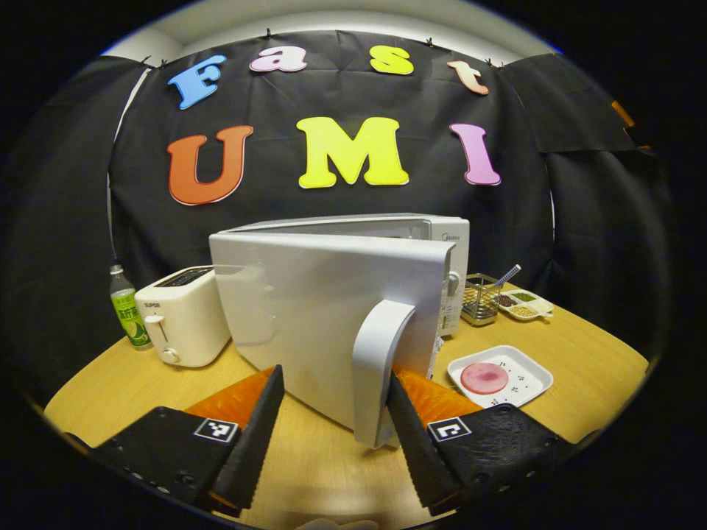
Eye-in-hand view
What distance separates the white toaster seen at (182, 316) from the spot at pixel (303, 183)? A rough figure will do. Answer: 54 cm.
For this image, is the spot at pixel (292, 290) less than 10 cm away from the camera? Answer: No.
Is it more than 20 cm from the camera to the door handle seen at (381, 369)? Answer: No.
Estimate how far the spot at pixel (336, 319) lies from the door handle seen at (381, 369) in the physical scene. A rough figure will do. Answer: 6 cm.
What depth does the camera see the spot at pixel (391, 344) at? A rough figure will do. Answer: 11 cm.
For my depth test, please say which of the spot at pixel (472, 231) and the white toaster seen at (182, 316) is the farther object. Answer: The spot at pixel (472, 231).
